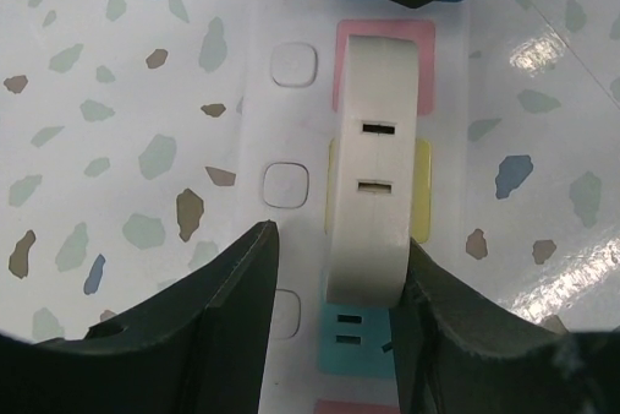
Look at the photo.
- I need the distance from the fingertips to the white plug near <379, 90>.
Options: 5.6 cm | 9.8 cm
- 5.6 cm
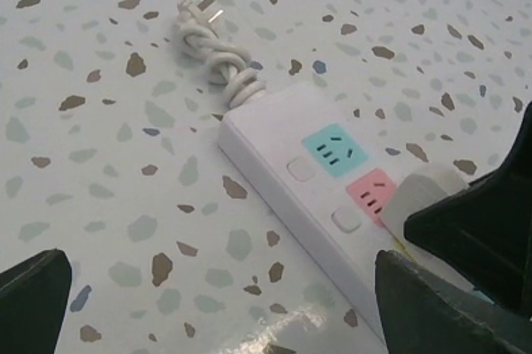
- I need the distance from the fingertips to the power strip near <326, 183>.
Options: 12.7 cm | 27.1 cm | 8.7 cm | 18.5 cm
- 18.5 cm
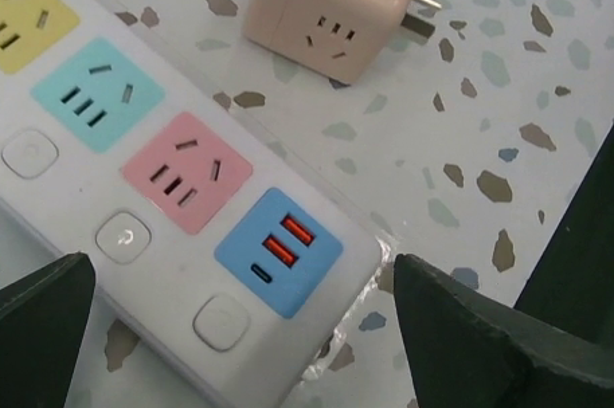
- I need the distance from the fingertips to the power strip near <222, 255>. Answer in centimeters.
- 2.6 cm
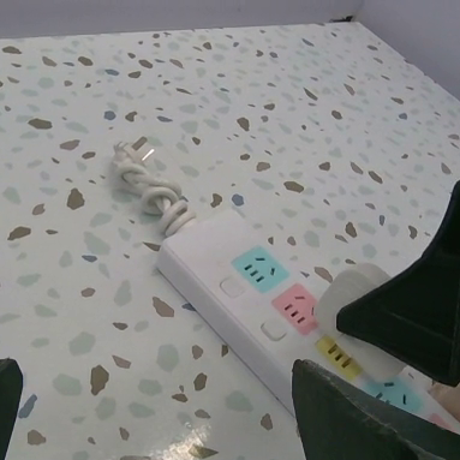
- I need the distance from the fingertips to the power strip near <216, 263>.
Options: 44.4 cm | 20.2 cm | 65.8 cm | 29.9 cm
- 20.2 cm
